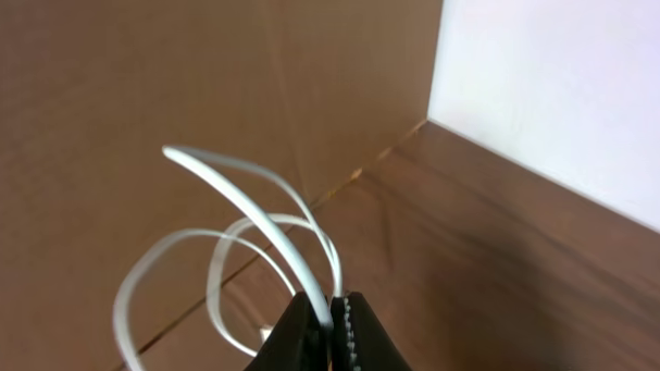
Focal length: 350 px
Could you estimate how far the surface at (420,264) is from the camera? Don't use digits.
Three hundred sixty-eight millimetres.
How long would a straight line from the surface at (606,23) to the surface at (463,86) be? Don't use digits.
One hundred fifty-eight millimetres.
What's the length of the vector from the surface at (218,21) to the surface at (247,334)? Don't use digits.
Two hundred seventy millimetres.
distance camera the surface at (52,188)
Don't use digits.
Two hundred six millimetres.
